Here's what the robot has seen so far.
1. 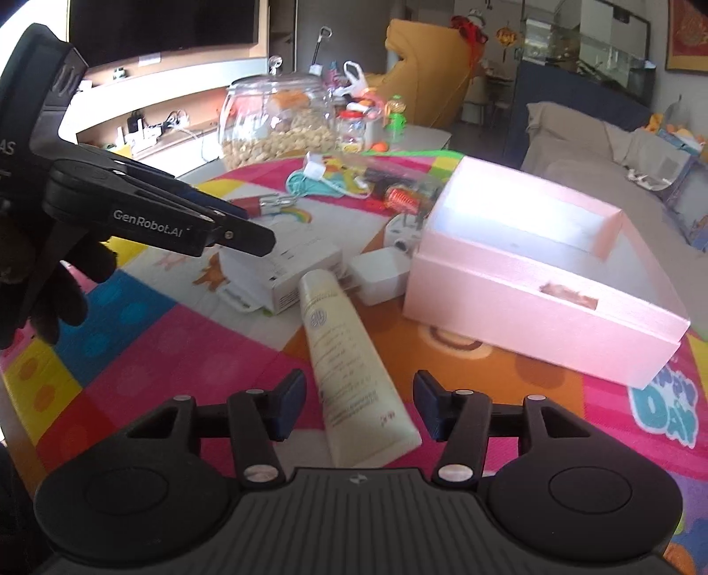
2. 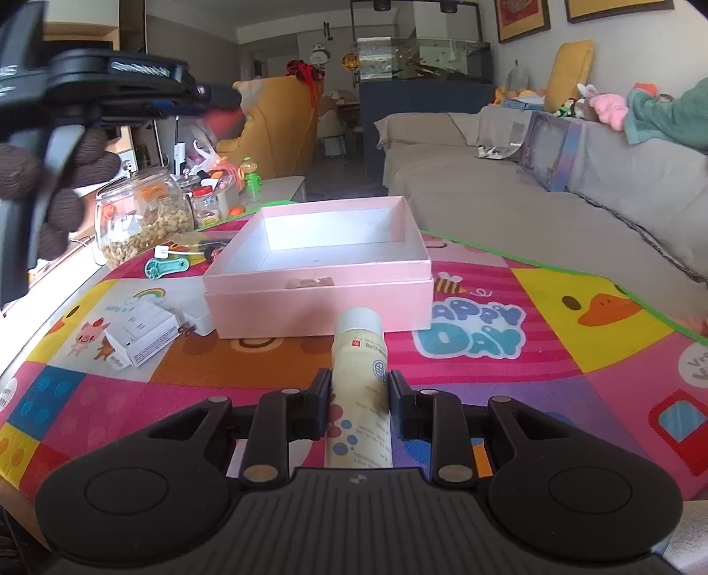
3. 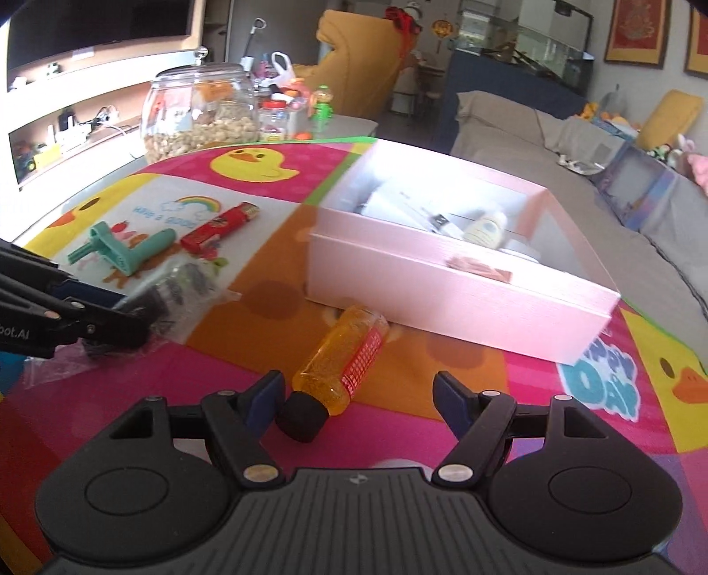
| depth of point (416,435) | 157mm |
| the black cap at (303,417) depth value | 124mm |
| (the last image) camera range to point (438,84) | 3387mm |
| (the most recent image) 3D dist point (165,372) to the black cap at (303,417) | 93mm |
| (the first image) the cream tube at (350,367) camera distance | 130mm |
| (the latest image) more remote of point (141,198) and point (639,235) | point (639,235) |
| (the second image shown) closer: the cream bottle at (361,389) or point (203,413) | point (203,413) |
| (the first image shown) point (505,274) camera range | 179mm |
